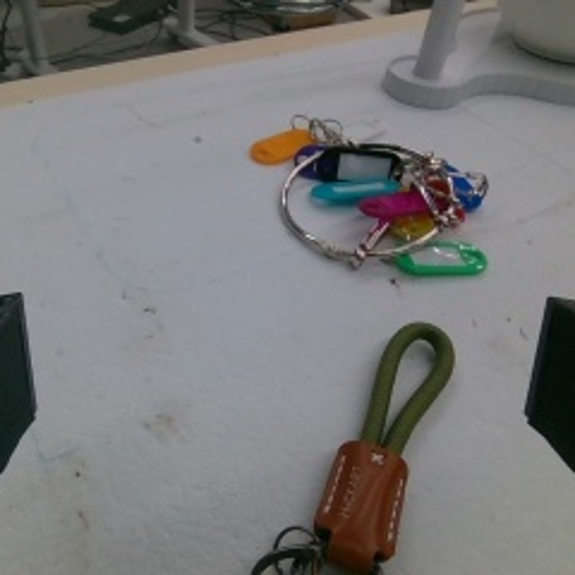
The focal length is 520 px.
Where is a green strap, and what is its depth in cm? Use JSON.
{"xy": [415, 331], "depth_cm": 21.1}
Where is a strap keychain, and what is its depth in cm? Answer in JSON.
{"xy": [348, 542], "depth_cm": 14.8}
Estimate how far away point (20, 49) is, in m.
1.755
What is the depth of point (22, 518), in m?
0.160
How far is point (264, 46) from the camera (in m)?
0.482
